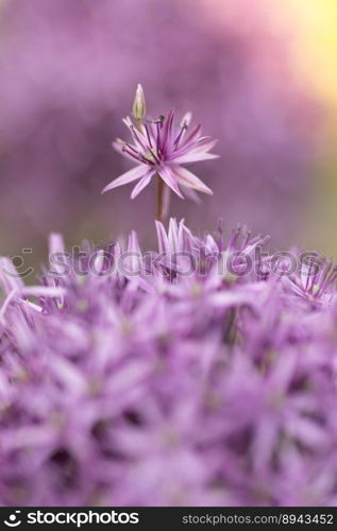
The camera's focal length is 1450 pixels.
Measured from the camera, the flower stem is 308 mm away.
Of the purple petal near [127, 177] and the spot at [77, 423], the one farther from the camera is the purple petal near [127, 177].
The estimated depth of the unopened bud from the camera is 302 mm.
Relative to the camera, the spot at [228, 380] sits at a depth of 252 mm.
